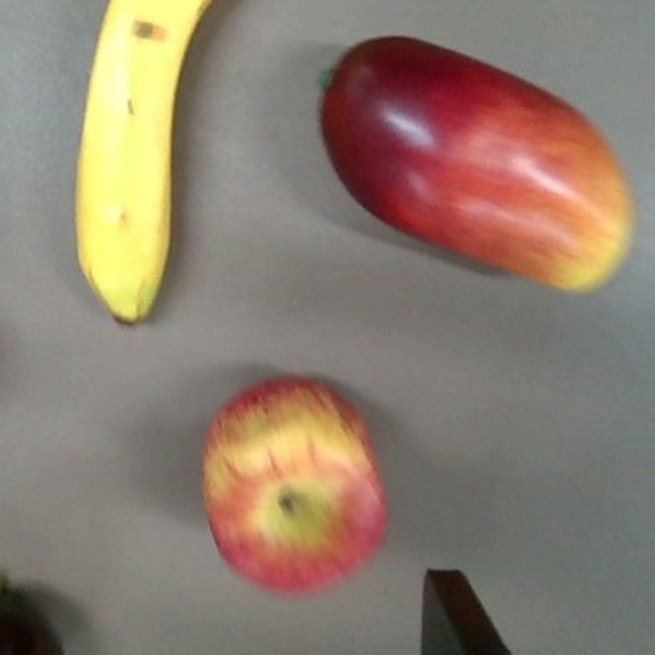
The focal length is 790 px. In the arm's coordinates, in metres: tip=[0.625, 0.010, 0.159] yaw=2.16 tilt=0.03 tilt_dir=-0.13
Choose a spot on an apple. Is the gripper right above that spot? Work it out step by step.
Apple: at (296, 500)
Going straight down, the gripper lands at: (218, 460)
Gap right in the image ≈ 0.027 m
Gap up in the image ≈ -0.012 m
Image right, in the arm's axes = (cos(yaw), sin(yaw)) = (cos(2.16), sin(2.16)) = (-0.556, 0.831)
Image up, in the arm's axes = (-sin(yaw), cos(yaw)) = (-0.831, -0.556)
Move = gap right × image right + gap up × image up = 0.027 × (-0.556, 0.831) + (-0.012) × (-0.831, -0.556) = (-0.005, 0.029) m
Target = tip + move = (0.625, 0.010) + (-0.005, 0.029) = (0.620, 0.039) m
Distance to move = √((-0.005)² + 0.029²) = 0.029 m
Lined up (within 0.02 m)? 0.029 ≥ 0.02, so no
